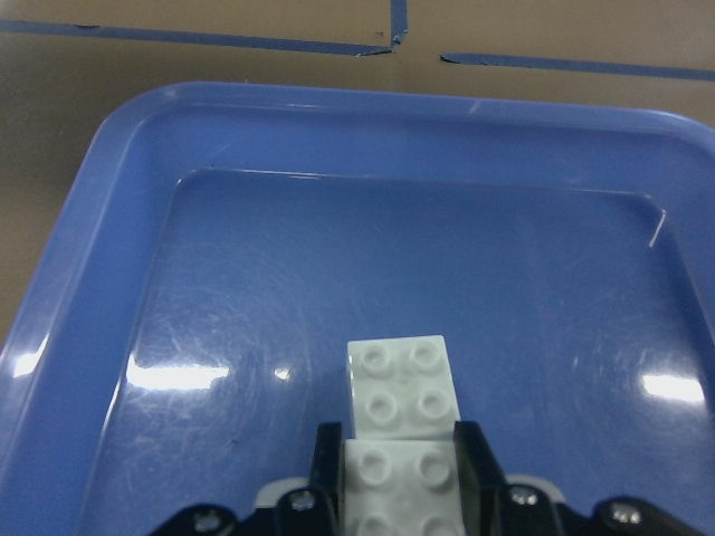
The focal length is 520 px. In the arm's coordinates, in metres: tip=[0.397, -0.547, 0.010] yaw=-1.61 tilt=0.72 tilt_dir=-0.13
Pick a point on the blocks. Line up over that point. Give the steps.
Blocks: pixel (401, 385)
Going straight down, the gripper lands at: (399, 458)
Gap right in the image ≈ -0.001 m
Gap up in the image ≈ 0.017 m
Image right, in the arm's axes = (cos(yaw), sin(yaw)) = (cos(-1.61), sin(-1.61)) = (-0.039, -0.999)
Image up, in the arm's axes = (-sin(yaw), cos(yaw)) = (0.999, -0.039)
Move = gap right × image right + gap up × image up = -0.001 × (-0.039, -0.999) + 0.017 × (0.999, -0.039) = (0.017, 0.000) m
Goal = tip + move = (0.397, -0.547) + (0.017, 0.000) = (0.414, -0.547) m
Length of the move = √(0.017² + 0.000²) = 0.017 m
Lined up before moving (within 0.02 m)? 0.017 < 0.02, so yes
